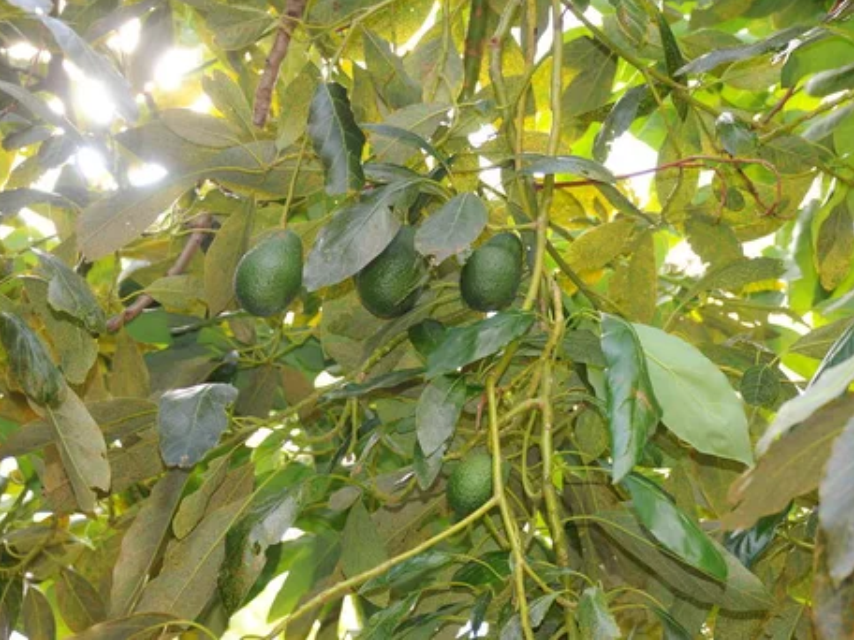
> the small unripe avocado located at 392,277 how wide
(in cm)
~5 cm.
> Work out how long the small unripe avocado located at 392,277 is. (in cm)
~8 cm.
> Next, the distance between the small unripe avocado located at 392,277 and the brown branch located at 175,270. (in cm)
~66 cm.
